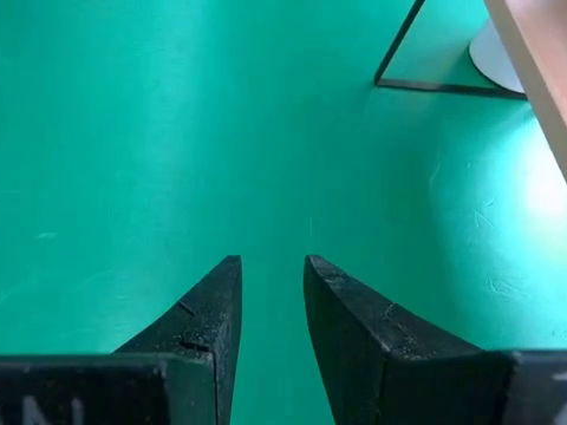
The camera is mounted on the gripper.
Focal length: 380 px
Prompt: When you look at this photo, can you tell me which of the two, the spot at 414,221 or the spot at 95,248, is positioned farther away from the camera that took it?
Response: The spot at 414,221.

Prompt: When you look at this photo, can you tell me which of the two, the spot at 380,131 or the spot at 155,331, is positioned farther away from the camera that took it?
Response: The spot at 380,131.

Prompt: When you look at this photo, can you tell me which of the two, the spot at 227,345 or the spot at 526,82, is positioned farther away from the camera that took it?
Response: The spot at 526,82.

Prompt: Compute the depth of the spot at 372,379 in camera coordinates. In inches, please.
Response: 2.7 inches.

